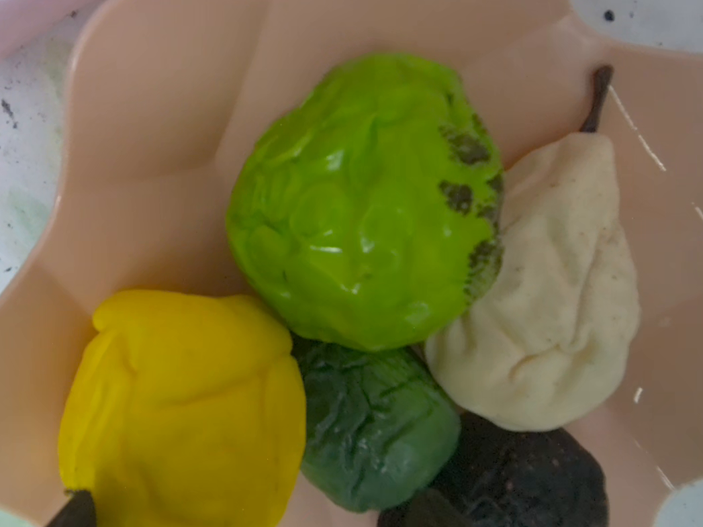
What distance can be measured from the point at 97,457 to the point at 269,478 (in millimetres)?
39

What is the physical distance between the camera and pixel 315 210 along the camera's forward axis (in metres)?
0.110

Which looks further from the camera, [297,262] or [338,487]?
[338,487]

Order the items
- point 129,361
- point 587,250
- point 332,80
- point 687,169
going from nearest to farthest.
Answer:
point 129,361 → point 332,80 → point 587,250 → point 687,169

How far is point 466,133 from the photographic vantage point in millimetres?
123

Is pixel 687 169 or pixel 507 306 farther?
pixel 687 169

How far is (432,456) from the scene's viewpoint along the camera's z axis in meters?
0.143

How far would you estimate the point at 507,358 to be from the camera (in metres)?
0.144

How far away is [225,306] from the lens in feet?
0.372

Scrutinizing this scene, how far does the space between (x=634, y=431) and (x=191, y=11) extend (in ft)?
0.686

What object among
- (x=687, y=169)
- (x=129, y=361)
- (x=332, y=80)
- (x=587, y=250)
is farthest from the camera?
(x=687, y=169)

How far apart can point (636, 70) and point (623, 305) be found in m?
0.066

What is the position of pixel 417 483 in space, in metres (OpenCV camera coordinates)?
(0.018, 0.061, 0.143)

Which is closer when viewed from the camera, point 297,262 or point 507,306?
point 297,262

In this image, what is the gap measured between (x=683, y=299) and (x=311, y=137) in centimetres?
15.0

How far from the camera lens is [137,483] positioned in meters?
0.088

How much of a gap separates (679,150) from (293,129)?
0.411ft

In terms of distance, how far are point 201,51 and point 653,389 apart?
0.197m

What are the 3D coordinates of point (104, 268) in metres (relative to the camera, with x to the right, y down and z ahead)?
(-0.073, 0.001, 0.120)

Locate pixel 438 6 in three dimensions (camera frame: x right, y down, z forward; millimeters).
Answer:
(23, -69, 137)

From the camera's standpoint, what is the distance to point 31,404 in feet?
0.351

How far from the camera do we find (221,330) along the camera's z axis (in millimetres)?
108

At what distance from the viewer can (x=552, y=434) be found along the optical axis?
16.3 centimetres
